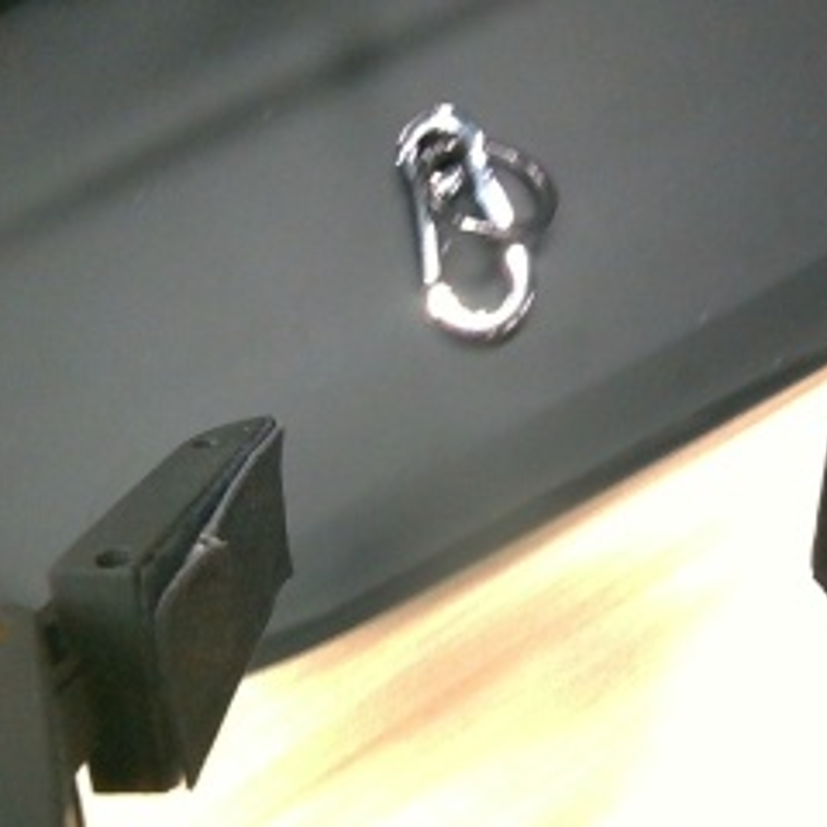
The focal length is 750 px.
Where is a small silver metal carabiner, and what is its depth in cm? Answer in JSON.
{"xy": [449, 156], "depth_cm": 16.5}
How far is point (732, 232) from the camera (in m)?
0.171
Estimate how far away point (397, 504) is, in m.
0.156
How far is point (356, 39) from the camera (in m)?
0.166
